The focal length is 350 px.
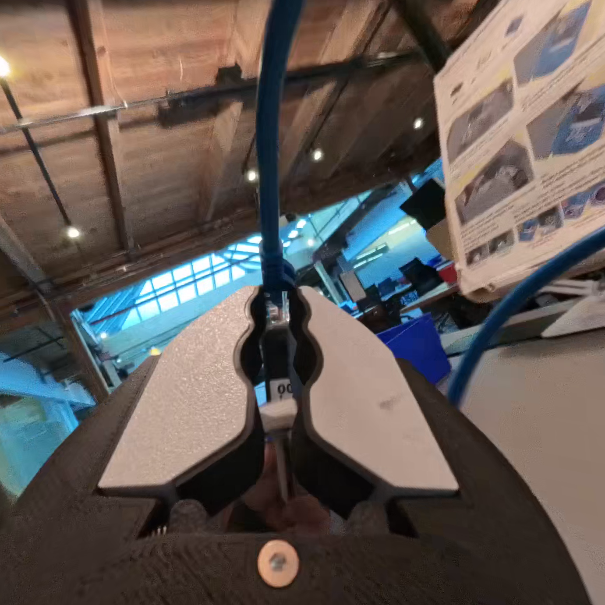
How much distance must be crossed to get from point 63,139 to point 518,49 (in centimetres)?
372.4

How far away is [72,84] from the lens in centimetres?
270.6

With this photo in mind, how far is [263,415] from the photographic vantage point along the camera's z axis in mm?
200

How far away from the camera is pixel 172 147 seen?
13.100 feet

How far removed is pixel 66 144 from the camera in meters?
3.15

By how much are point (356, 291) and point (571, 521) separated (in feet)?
11.14

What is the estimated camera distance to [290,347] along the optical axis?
1.043 feet

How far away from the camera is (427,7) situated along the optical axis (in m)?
4.12

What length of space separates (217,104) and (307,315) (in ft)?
14.17

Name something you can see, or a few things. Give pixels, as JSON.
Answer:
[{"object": "blue ethernet cord", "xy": [275, 152]}]

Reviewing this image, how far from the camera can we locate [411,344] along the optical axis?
574 millimetres

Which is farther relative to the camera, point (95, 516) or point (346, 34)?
point (346, 34)

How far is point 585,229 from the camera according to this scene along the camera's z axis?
1.396 ft

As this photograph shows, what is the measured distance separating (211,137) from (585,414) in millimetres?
4587

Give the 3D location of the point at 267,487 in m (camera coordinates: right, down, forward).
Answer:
(-0.027, 0.136, 0.252)

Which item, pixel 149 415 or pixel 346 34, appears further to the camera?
pixel 346 34

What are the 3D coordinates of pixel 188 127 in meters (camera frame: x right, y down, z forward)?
(-1.277, -1.896, 3.849)
